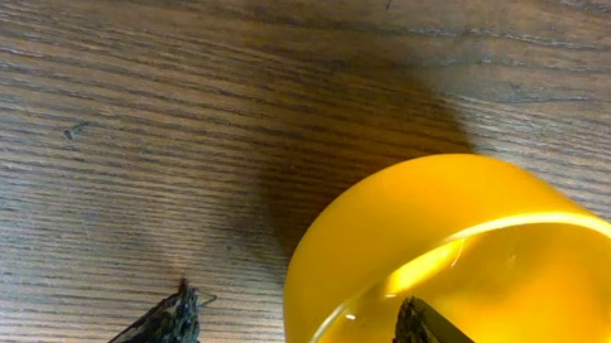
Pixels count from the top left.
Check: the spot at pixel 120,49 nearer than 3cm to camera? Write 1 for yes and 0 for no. 0
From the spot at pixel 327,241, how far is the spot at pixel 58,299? 6.3cm
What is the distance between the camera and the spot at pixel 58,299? 8.9cm
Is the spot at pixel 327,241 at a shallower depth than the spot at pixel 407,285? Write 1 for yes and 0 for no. 1
